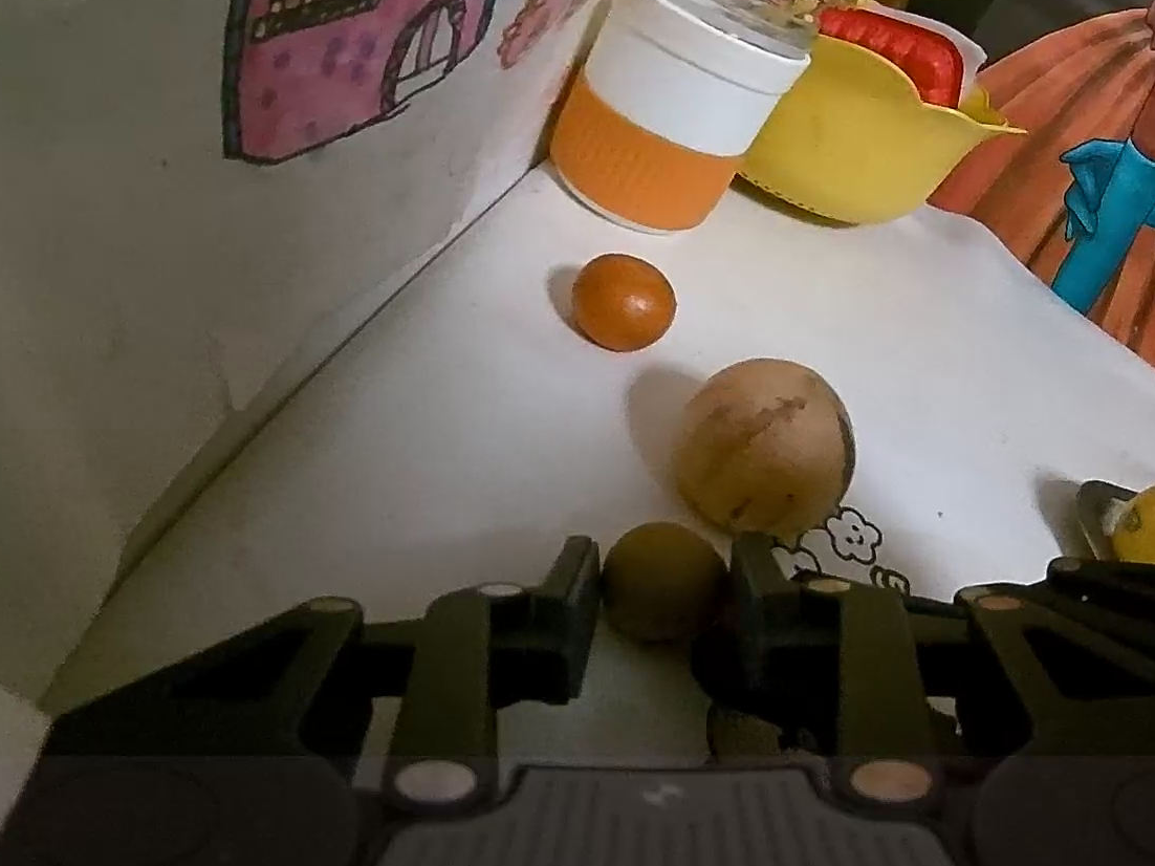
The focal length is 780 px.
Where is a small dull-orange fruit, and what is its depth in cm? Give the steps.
Pixel: (661, 581)
Edges: (630, 639), (683, 526)
Size in the image = sqrt((683 - 630)^2 + (639 - 526)^2) = 125 px
Real size ≈ 2.7 cm
Depth = focal length * real size / size in the image = 780 * 2.7 / 125 = 16.8 cm
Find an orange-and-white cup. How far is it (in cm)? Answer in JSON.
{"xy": [673, 90], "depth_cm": 27.7}
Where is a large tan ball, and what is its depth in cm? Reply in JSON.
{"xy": [766, 453], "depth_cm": 18.9}
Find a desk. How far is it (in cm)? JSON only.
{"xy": [971, 331], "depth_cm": 40.5}
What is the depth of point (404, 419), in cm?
18.5
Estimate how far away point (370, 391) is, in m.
0.186
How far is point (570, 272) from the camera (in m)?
0.271
